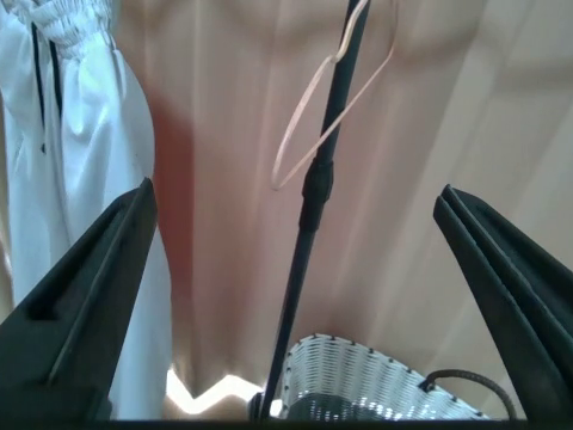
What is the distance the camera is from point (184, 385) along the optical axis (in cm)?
99.7

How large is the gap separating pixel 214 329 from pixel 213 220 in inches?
12.51

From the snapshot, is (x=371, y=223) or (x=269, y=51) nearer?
(x=269, y=51)

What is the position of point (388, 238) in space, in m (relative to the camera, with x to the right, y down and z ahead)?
(0.218, 0.050, 0.839)

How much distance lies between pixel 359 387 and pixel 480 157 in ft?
1.632

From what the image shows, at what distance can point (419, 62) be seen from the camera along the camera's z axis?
24.03 inches

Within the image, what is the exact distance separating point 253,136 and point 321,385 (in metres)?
0.508

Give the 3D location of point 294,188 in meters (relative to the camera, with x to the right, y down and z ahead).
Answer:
(0.014, -0.048, 0.702)

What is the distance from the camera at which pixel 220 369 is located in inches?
39.64

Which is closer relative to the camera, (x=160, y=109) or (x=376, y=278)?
(x=160, y=109)

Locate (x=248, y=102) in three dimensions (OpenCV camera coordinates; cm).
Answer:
(-5.9, -17.6, 60.3)

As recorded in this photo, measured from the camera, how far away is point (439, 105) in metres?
0.669

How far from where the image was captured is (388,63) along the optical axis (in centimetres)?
60.2

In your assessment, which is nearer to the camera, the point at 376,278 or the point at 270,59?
the point at 270,59

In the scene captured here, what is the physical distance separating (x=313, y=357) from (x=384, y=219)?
0.314m

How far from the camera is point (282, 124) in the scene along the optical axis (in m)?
0.636

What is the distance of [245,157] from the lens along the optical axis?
660mm

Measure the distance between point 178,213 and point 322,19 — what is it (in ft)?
1.326

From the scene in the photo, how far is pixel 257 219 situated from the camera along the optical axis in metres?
0.737

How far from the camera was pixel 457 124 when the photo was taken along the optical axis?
2.283ft

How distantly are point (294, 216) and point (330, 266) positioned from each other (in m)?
0.192
